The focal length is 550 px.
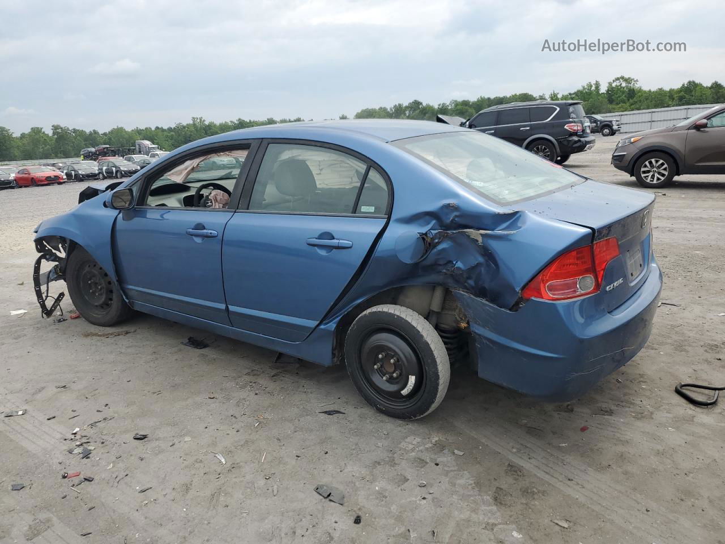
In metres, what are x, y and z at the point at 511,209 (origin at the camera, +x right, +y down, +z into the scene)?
(0.75, -0.31, 2.76)

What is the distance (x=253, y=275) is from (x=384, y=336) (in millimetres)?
1004

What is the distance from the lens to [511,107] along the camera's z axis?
55.0ft

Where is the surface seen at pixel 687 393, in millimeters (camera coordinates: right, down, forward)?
(1961, 732, 3320)

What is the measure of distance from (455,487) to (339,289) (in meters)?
1.21

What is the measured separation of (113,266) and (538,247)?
11.4 ft

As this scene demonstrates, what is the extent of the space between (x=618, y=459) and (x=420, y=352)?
1117mm

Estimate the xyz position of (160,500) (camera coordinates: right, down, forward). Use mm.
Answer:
(-967, 1094, 2639)

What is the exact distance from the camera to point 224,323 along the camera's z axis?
3879mm

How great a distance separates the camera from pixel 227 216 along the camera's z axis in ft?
12.2

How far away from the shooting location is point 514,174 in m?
3.37

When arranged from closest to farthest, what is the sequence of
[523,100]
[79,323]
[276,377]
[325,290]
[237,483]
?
1. [237,483]
2. [325,290]
3. [276,377]
4. [79,323]
5. [523,100]

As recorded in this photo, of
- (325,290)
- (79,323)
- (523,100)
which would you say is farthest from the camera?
(523,100)

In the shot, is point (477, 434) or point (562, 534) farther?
point (477, 434)

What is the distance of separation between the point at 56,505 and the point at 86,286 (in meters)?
2.73

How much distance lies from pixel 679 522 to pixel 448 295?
56.9 inches

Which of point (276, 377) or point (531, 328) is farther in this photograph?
point (276, 377)

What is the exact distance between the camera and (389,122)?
12.6ft

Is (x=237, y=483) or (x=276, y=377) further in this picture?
(x=276, y=377)

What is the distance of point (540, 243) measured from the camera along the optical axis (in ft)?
8.29

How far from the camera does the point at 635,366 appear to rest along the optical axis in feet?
12.1

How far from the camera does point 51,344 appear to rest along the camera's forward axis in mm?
4664

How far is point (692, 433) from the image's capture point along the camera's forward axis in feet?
9.63
